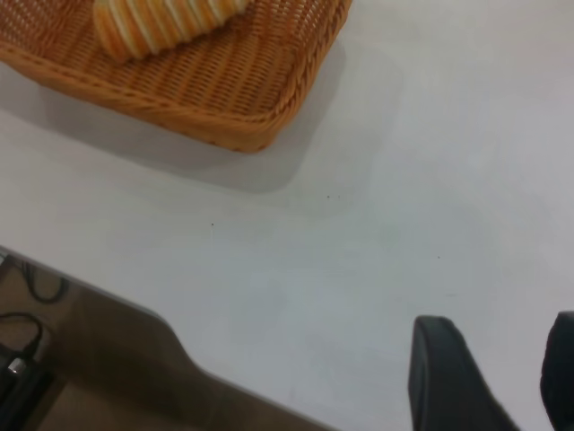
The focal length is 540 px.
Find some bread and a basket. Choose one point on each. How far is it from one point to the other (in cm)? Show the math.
Bread: pixel (134, 29), depth ≈ 47.6 cm
Basket: pixel (226, 90), depth ≈ 50.5 cm
Gap in the image plane ≈ 8.8 cm
Depth gap = 50.5 - 47.6 = 2.9 cm
Distance = sqrt(gap in the image plane^2 + depth gap^2) = sqrt(8.8^2 + 2.9^2) = 9.3 cm
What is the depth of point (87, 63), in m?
0.509
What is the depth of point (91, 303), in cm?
129.2
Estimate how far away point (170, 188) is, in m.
0.471
